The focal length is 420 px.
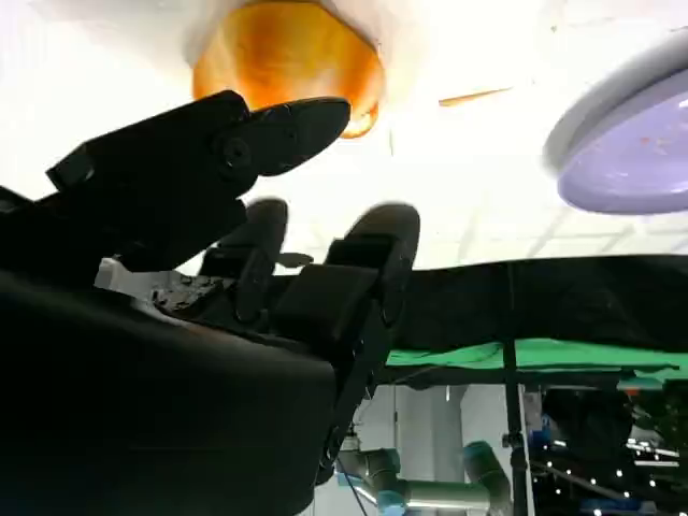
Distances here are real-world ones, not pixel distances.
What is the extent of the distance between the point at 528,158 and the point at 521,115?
0.06 metres

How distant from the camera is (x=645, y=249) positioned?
1.743 feet

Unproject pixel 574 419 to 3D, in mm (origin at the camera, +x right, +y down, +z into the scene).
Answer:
(1622, 1113, 2942)

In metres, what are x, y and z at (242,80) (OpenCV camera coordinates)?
(-0.049, -0.089, 0.203)

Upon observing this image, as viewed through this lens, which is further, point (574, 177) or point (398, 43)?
point (574, 177)

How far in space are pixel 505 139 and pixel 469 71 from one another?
3.28 inches

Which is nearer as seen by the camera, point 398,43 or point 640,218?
point 398,43

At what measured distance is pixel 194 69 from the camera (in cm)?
22.8

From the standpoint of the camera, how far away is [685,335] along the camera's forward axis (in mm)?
791

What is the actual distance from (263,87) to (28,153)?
0.23 metres

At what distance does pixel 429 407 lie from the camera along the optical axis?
1.76 metres

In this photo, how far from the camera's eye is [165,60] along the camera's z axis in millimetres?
223

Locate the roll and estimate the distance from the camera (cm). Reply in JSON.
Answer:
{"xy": [289, 66], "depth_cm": 19.9}

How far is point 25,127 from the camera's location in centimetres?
28.3

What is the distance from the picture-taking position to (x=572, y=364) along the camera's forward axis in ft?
3.23

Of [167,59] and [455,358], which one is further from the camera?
[455,358]

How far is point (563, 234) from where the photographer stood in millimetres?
487

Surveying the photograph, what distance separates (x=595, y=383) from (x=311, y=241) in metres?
1.19
